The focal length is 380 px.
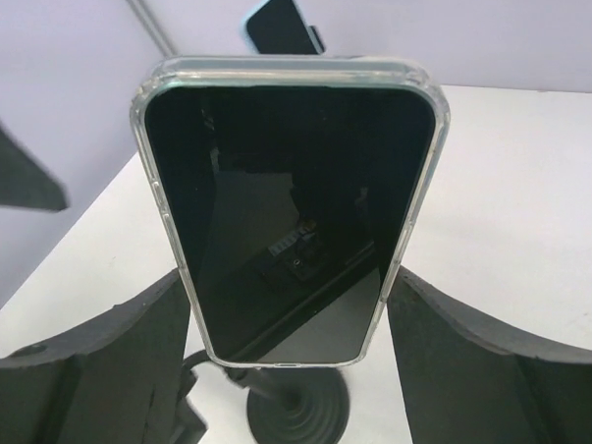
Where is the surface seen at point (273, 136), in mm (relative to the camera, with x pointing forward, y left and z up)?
(99, 6, 22)

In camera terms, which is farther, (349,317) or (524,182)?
(524,182)

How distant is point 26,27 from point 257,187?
79.1 cm

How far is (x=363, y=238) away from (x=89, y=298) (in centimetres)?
61.2

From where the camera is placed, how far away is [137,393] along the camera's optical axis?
0.297ft

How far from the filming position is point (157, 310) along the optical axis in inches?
4.12

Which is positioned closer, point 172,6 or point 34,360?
point 34,360

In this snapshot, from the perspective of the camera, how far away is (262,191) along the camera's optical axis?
110 mm

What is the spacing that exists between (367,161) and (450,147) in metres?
0.479

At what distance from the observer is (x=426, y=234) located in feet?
1.541

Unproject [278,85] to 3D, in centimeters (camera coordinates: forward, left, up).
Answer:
(8.8, 0.4, 3.1)

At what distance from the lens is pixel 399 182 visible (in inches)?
4.26

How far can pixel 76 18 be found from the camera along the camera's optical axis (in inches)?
28.42

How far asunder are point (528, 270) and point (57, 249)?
2.501 ft

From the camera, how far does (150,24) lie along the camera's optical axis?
82.0cm

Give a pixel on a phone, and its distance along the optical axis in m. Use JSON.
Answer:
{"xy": [293, 235], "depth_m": 0.121}

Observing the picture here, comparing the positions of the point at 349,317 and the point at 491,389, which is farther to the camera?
the point at 349,317

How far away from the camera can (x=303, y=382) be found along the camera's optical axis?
403 mm
